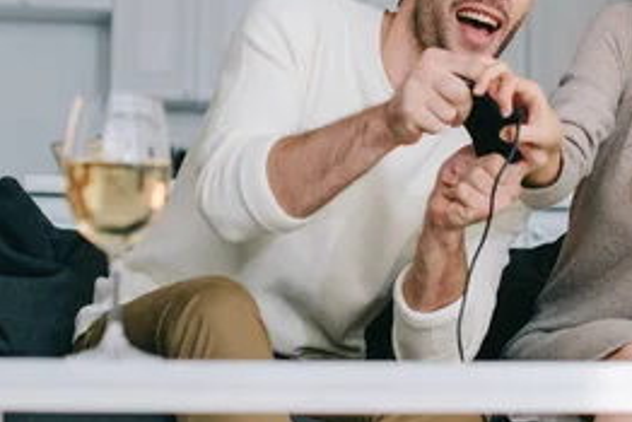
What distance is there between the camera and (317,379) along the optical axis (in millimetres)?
1108

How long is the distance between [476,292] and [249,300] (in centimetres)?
32

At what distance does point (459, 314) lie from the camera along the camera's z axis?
189cm

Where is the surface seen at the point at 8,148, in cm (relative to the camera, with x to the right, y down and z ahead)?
(-116, -24, 622)

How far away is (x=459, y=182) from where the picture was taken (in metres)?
1.71

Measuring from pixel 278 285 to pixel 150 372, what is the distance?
1.02 metres

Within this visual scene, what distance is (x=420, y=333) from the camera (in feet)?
6.27

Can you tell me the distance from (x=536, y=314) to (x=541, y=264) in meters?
0.37

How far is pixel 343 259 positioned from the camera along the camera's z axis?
6.90ft

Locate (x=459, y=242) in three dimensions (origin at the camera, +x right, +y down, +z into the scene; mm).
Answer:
(160, 35, 1821)

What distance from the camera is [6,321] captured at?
248 cm

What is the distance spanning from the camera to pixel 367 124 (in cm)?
168

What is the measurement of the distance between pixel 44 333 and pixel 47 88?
389cm

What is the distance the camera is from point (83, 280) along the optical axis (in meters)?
2.56

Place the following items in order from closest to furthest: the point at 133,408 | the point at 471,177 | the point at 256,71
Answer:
the point at 133,408 < the point at 471,177 < the point at 256,71

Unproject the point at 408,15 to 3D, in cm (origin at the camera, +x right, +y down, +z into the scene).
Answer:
(13, -27, 225)

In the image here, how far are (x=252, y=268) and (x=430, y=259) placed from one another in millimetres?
349

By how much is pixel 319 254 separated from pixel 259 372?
1.00 meters

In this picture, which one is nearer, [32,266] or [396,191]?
[396,191]

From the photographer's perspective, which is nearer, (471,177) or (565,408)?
(565,408)

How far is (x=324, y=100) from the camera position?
216 centimetres

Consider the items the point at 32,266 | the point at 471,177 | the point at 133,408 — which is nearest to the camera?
the point at 133,408
